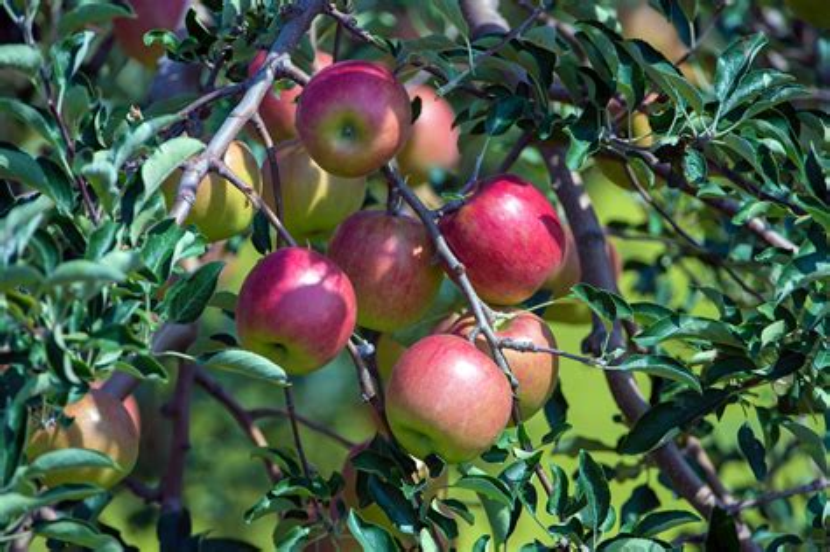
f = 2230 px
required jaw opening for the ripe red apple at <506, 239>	7 cm
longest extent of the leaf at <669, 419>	7 cm
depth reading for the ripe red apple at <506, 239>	130 cm
